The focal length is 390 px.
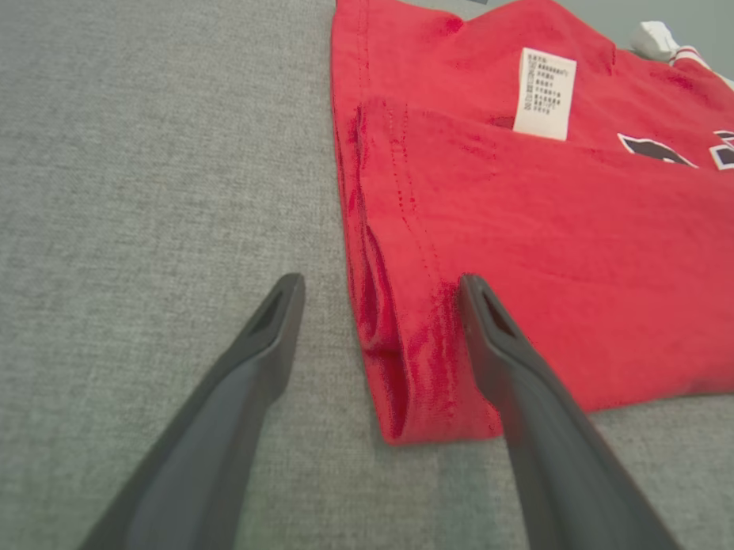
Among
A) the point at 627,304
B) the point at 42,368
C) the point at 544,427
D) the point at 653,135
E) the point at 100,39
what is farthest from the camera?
the point at 653,135

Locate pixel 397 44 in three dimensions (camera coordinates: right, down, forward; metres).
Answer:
(0.016, -0.118, 0.192)

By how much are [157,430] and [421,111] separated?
0.131m

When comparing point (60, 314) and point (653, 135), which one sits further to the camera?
point (653, 135)

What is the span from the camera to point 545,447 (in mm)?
64

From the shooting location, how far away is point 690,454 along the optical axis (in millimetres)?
111

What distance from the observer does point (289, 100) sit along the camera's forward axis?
0.157 meters

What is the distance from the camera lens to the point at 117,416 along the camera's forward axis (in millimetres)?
88

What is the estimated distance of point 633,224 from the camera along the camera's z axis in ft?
0.480

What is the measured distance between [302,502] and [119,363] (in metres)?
0.055

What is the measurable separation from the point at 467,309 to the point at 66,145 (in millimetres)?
135

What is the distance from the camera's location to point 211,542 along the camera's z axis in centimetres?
6.1

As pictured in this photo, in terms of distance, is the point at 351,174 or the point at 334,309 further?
the point at 351,174

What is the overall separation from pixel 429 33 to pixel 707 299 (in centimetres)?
18.2

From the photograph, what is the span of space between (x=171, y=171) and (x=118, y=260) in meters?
0.036

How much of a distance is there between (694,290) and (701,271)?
12 mm

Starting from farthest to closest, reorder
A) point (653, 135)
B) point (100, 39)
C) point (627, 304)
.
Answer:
1. point (653, 135)
2. point (100, 39)
3. point (627, 304)

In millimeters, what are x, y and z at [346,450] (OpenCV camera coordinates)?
(-5, 42, 94)

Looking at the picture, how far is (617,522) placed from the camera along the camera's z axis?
5.3 cm

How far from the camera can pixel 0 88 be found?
130mm

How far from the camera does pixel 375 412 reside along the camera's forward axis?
100mm

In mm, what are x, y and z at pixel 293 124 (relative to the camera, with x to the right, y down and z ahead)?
(-28, -59, 149)

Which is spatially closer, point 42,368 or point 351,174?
point 42,368
